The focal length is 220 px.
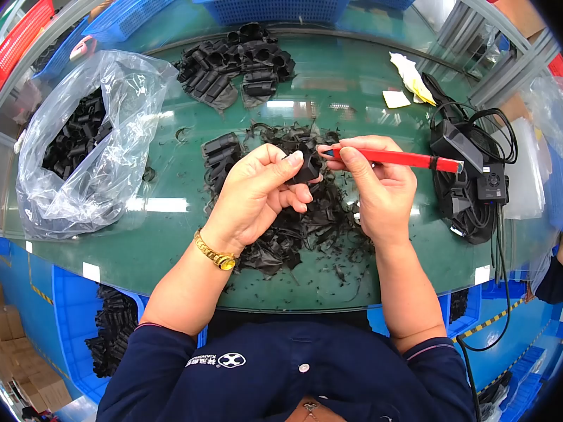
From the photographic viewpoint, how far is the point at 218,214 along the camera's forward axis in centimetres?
21.9

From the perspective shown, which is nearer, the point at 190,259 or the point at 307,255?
the point at 190,259

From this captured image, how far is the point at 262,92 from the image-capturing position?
1.156ft

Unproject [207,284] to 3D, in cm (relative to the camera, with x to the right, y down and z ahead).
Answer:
(-9.0, 9.2, 24.5)

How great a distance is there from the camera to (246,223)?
8.73 inches

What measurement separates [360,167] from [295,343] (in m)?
0.21

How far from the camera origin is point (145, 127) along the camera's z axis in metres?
0.32

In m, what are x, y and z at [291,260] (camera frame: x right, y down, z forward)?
(0.015, 0.074, 0.314)

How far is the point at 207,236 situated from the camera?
0.23m

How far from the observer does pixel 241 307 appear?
0.32 meters

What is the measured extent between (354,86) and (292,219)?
2.233ft

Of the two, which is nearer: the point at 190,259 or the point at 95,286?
the point at 190,259

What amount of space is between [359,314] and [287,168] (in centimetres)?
45.3

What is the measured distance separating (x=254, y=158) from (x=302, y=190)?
0.224ft

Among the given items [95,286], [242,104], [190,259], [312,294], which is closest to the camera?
[190,259]

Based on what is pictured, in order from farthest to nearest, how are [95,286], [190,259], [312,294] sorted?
[95,286]
[312,294]
[190,259]

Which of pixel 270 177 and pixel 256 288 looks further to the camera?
pixel 256 288

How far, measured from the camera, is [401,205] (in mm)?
191

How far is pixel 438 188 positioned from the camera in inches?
12.92

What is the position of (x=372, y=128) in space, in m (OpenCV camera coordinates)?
(0.333, -0.294, 0.698)

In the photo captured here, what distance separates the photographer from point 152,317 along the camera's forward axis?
9.63 inches

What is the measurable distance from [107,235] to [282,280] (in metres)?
0.35

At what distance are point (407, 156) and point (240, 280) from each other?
0.28 m
